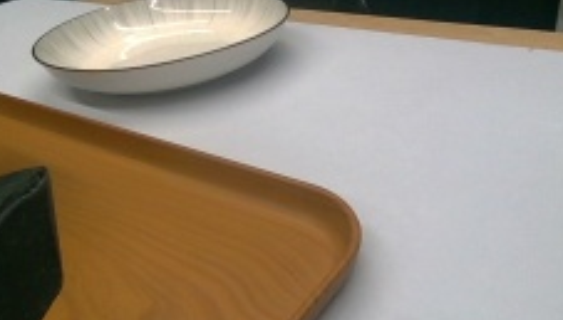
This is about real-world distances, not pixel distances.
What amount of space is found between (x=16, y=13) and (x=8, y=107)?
0.300 m

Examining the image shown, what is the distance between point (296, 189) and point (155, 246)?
6.0cm

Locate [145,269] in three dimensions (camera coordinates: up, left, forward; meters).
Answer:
(-0.040, 0.050, 0.199)

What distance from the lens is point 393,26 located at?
1.549 ft

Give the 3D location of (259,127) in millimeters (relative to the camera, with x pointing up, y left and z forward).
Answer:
(18, 12, 294)

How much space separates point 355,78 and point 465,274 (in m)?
0.181

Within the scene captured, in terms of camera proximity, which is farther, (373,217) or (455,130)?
(455,130)

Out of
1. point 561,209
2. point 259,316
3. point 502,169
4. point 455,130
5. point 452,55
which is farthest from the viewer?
point 452,55

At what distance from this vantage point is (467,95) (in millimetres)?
306

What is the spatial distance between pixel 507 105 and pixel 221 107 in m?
0.160

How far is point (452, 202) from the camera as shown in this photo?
0.733 feet

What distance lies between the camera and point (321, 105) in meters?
0.312

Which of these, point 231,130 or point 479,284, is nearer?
point 479,284

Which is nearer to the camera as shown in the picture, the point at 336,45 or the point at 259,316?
the point at 259,316

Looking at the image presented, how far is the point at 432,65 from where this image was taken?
0.348 m

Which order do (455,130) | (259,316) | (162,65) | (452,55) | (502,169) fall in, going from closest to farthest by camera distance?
(259,316), (502,169), (455,130), (162,65), (452,55)

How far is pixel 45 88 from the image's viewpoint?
376 mm

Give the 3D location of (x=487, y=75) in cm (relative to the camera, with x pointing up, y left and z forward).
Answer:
(5.1, -12.5, 32.8)

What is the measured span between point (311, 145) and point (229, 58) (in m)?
0.088

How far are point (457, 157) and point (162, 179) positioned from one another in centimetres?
13.8

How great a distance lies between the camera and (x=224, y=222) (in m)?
0.220

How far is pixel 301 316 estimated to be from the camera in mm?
159

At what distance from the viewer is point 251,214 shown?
0.731ft
